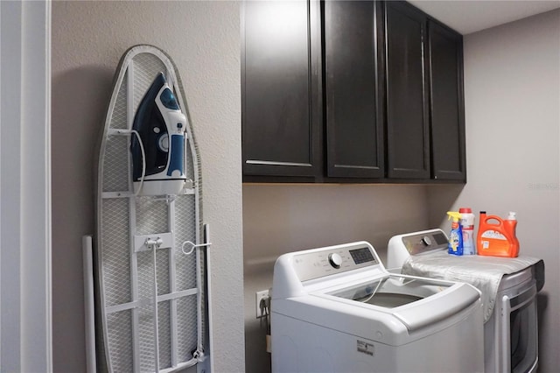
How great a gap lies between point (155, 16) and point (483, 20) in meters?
2.08

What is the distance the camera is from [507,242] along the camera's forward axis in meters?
2.04

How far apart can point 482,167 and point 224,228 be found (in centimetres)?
201

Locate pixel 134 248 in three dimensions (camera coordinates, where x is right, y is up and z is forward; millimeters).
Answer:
(-360, -153, 962)

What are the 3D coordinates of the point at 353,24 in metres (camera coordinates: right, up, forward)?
(0.33, 0.73, 1.76)

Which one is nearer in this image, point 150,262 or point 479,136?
point 150,262

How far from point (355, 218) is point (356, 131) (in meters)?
0.69

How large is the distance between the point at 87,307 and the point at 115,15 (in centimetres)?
71

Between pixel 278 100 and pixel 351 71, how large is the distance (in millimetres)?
474

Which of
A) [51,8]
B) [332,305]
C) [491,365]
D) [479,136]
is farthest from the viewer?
[479,136]

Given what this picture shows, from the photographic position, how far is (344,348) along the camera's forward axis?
1228mm

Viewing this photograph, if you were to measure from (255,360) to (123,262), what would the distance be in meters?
1.03

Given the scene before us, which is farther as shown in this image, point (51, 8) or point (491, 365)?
point (491, 365)

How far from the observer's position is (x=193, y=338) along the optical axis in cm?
108

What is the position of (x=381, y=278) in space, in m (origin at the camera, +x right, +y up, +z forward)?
(0.45, -0.41, 1.71)

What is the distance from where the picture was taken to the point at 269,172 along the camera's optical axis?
1.39 meters

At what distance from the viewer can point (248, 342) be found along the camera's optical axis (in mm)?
1723

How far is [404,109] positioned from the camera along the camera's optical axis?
2041mm

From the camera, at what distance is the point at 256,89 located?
1.38 meters

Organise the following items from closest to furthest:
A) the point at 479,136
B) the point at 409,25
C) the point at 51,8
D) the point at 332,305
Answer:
the point at 51,8, the point at 332,305, the point at 409,25, the point at 479,136

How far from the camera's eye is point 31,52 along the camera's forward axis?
768 millimetres

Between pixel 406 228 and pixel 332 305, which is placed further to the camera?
pixel 406 228

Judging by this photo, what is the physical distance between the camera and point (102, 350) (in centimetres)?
90
